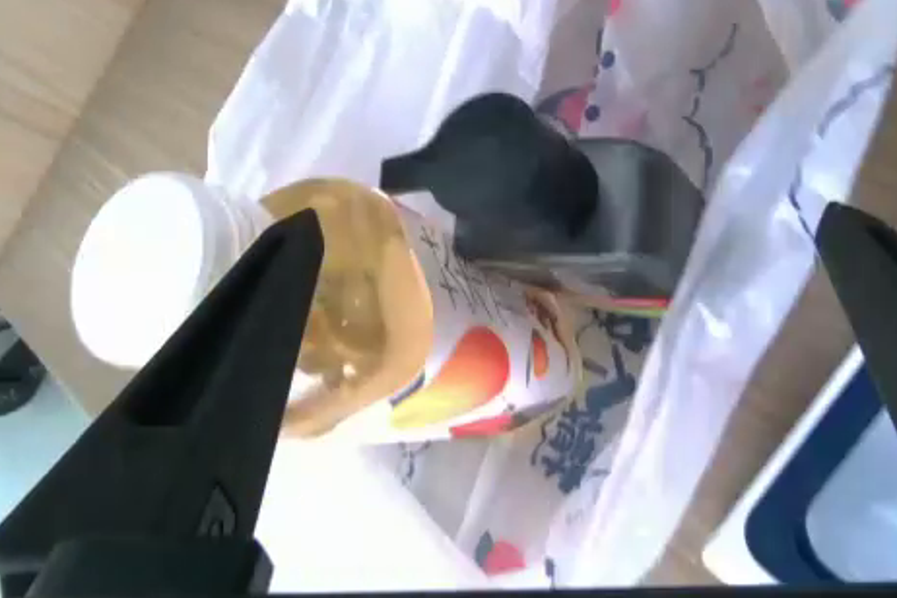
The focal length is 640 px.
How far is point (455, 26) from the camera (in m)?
0.28
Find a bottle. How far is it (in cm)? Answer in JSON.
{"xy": [437, 352], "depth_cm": 16.7}
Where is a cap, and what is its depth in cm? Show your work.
Location: (171, 232)
Edge pixels: (80, 334), (210, 187)
Size in the image = √((210 - 80)² + (334 - 187)²) = 196 px
Actual size ≈ 4.0 cm
Depth = focal length · actual size / size in the image = 640 · 4.0 / 196 = 13.1 cm
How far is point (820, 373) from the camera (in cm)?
21.5
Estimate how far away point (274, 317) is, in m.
0.10
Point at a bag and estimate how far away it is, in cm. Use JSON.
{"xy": [694, 32], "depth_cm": 25.3}
